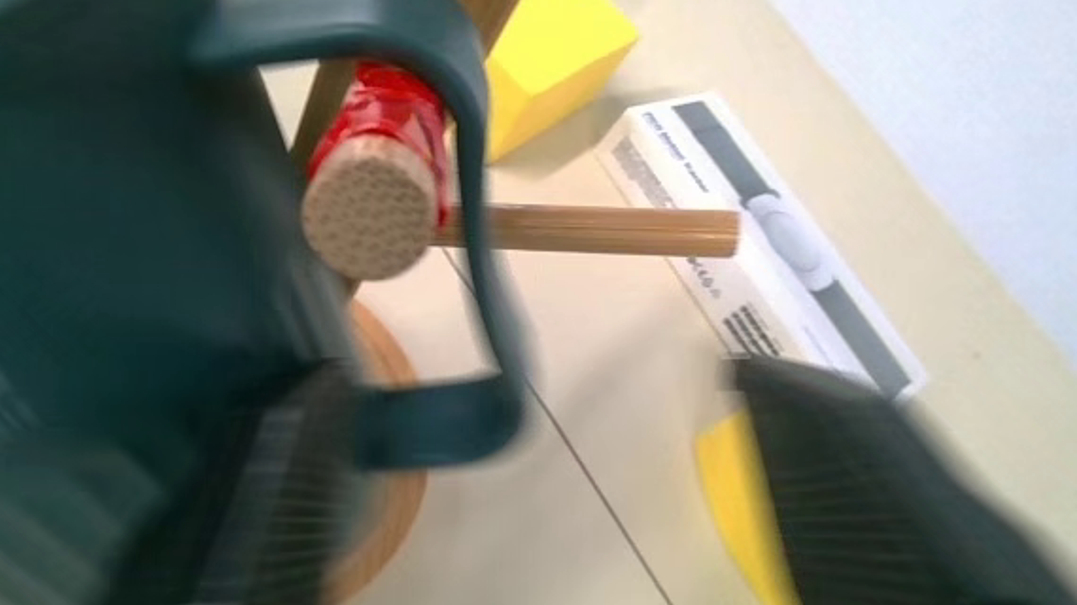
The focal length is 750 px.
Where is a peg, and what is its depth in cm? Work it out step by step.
Pixel: (369, 214)
Edge pixels: (320, 146), (449, 210)
Size in pixels = sqrt((449 - 320)**2 + (210 - 146)**2) = 144 px
Physical size ~ 1.3 cm
Distance from the camera = focal length * physical size / size in pixels = 750 * 1.3 / 144 = 6.8 cm
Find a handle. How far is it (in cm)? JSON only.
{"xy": [437, 76], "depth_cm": 7.1}
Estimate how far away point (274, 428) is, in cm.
7.6
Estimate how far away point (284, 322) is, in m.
0.089
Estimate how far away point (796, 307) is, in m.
0.350
